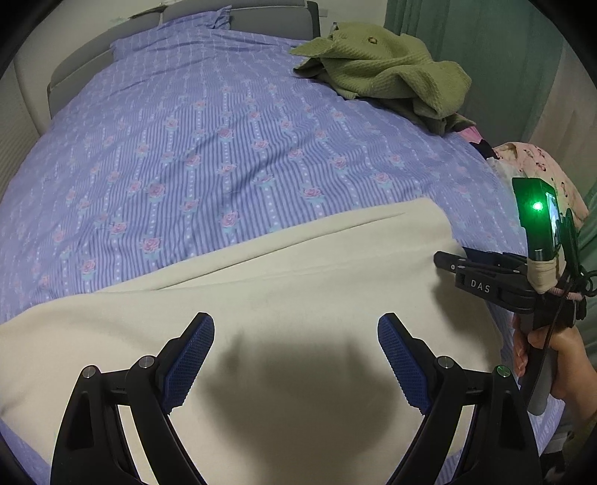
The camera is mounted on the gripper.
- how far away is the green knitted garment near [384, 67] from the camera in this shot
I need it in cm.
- The depth is 34.8 centimeters.
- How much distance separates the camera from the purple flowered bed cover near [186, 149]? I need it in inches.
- Around 11.7 inches.
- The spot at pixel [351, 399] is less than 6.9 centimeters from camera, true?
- nope
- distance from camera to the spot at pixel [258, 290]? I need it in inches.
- Close to 8.1 inches.
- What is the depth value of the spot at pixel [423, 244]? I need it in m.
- The spot at pixel [423, 244] sits about 0.237 meters away.
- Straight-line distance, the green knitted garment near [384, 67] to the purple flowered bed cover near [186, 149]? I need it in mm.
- About 439 millimeters, straight-line.
